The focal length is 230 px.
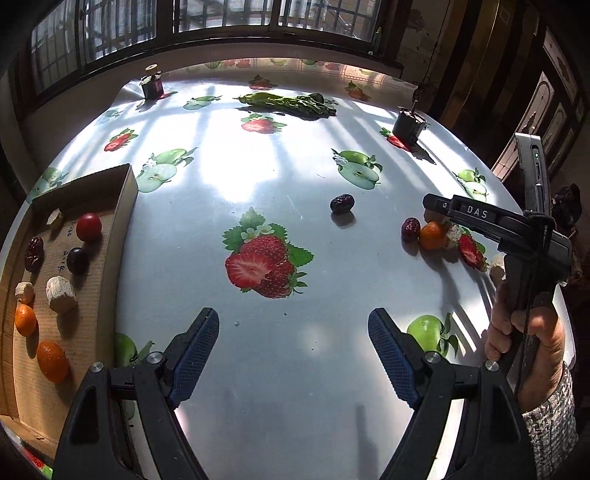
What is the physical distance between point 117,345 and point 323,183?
0.262 meters

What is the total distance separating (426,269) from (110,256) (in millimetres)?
293

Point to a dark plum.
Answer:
(77, 260)

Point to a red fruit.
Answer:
(88,227)

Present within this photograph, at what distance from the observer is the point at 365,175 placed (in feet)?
0.912

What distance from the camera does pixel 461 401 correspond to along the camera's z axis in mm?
127

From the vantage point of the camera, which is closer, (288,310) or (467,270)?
(288,310)

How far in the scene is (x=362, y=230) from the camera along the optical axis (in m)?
0.220

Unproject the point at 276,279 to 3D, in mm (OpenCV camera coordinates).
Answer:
(-14, 24, 180)

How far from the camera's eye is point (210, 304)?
0.524 ft

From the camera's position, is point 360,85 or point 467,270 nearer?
point 467,270

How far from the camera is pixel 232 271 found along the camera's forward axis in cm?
17.8

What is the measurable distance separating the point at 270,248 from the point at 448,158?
0.436 m

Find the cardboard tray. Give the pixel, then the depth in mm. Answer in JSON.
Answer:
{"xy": [122, 206], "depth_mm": 167}

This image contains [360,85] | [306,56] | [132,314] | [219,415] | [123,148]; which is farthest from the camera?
[306,56]

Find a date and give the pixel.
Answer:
[34,253]

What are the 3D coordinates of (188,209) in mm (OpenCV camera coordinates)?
(-106, -39, 207)

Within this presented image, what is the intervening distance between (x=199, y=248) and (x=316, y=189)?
14.0cm

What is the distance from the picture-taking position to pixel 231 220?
20.6 centimetres

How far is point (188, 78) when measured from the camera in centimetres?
44.3

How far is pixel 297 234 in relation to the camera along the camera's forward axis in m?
0.207
